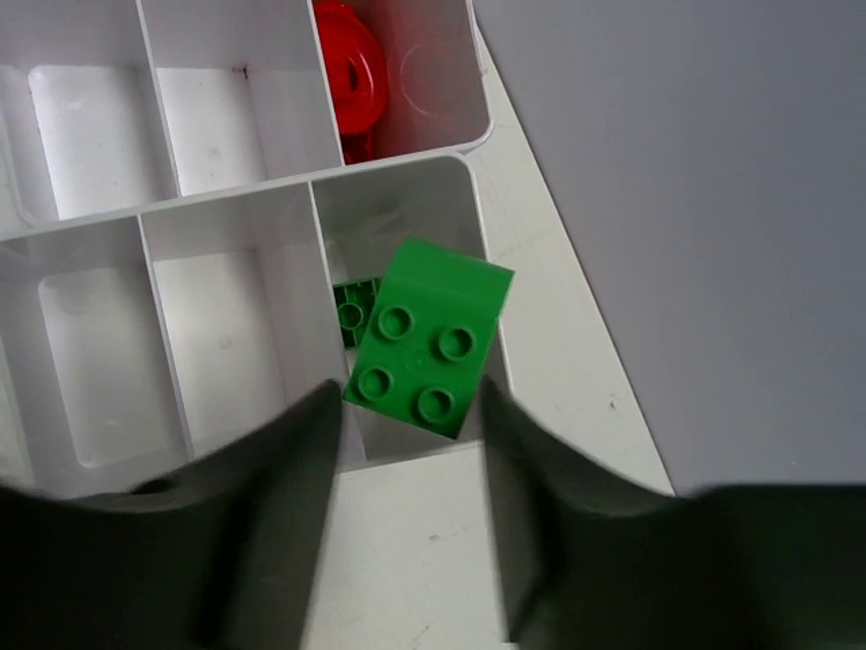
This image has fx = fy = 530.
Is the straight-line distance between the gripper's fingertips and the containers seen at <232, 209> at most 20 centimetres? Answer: Yes.
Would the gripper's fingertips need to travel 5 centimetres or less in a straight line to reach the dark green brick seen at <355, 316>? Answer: No.
